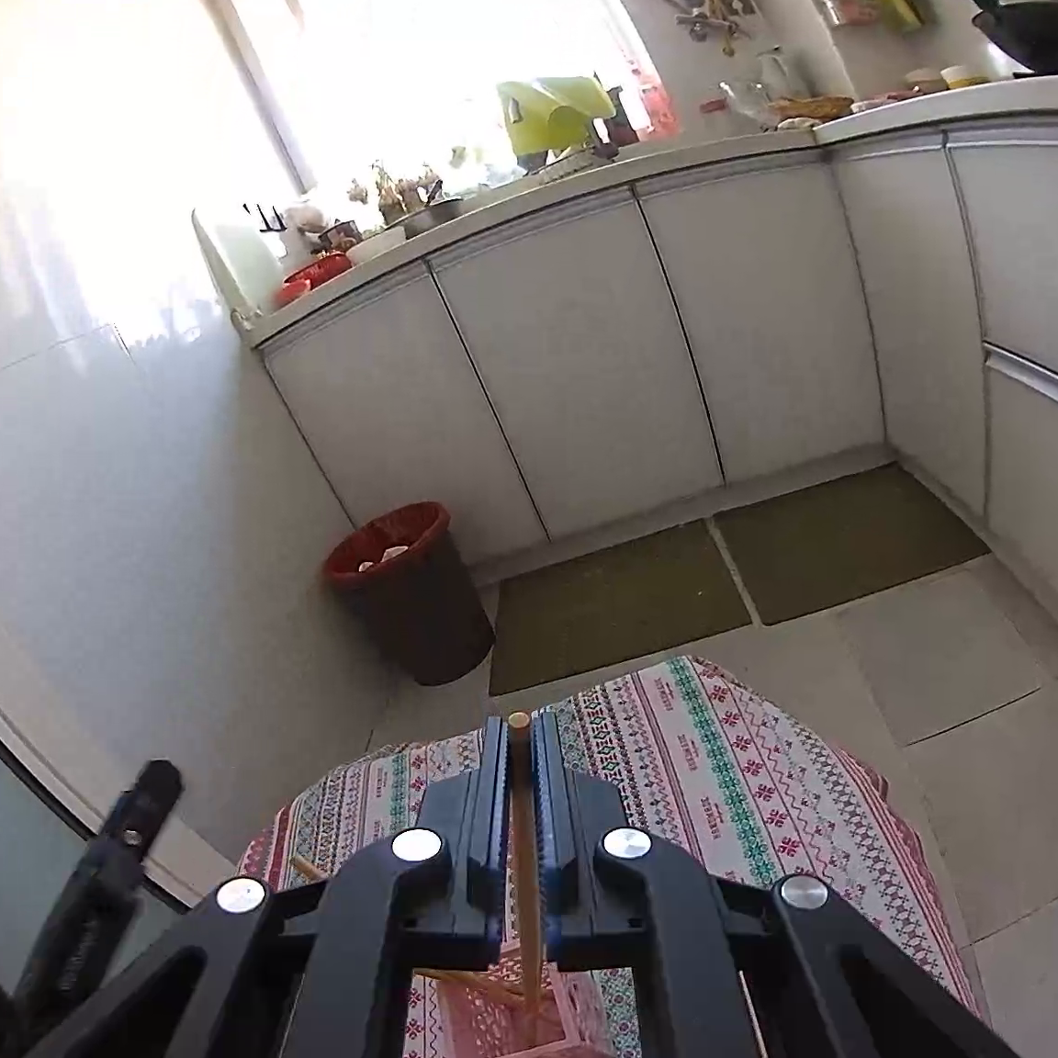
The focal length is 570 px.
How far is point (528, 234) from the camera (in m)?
0.857
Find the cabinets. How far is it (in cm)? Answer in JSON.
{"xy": [579, 357], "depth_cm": 99.1}
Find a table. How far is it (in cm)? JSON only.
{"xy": [762, 798], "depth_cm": 40.1}
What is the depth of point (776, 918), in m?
0.063
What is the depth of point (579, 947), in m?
0.066
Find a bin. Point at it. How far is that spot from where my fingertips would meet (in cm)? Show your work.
Where the fingertips would meet: pixel (527, 753), depth ≈ 12.9 cm
Bin: pixel (409, 591), depth ≈ 98.5 cm
Forward = object depth − fingertip depth = 98.5 − 12.9 = 85.6 cm
Right of the fingertips ≈ -20.0 cm
Down from the fingertips ≈ -4.4 cm
Distance = √(forward² + right² + down²) = √(85.6² + (-20.0)² + (-4.4)²) = 88.0 cm
